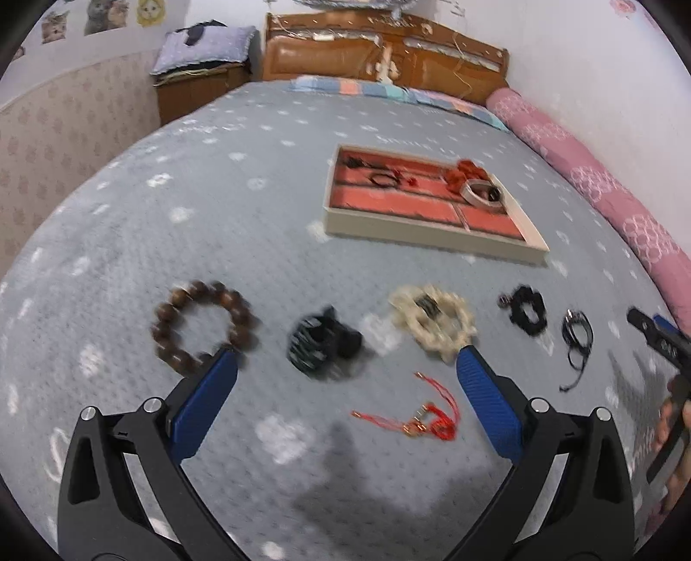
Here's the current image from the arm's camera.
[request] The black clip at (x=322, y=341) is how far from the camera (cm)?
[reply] 17.5 cm
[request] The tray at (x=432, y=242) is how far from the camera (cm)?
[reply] 30.9 cm
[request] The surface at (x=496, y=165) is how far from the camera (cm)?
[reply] 64.2 cm
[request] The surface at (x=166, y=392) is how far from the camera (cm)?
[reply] 15.7 cm
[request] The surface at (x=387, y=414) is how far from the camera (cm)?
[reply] 17.7 cm
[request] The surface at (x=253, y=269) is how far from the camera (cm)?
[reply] 25.8 cm
